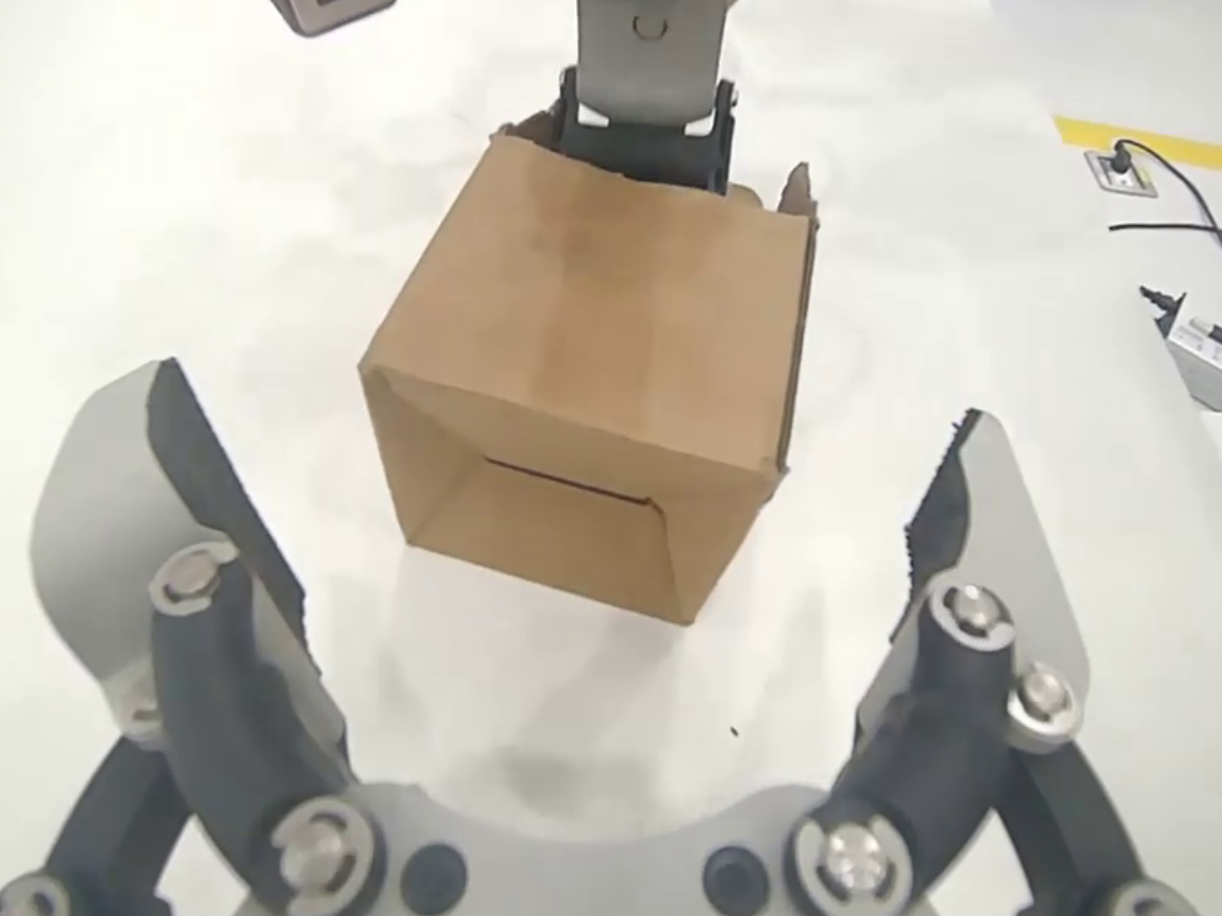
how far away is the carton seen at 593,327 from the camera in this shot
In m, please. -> approximately 0.14 m
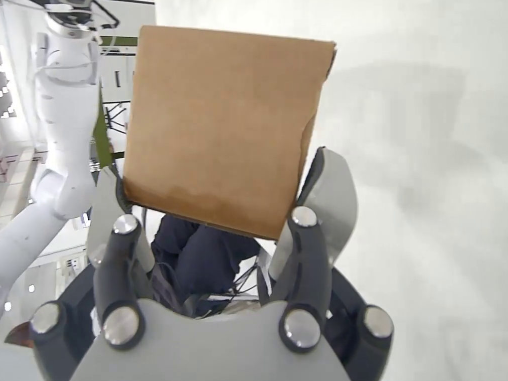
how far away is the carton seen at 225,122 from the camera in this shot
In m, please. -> approximately 0.10 m
